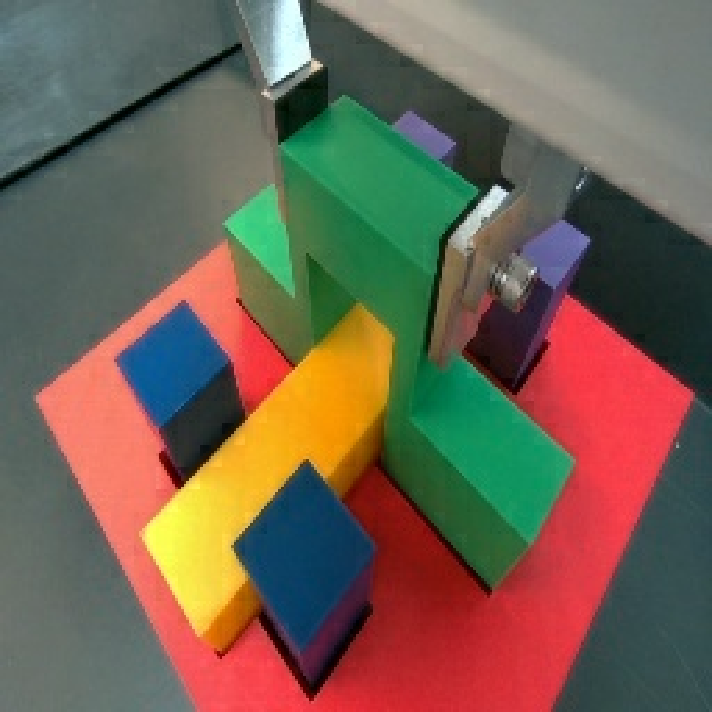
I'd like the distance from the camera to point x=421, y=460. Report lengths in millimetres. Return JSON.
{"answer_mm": 170}
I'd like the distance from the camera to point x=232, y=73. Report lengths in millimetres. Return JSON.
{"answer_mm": 430}
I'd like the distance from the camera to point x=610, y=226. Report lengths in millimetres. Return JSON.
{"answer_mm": 268}
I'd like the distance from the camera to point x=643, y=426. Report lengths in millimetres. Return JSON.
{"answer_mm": 204}
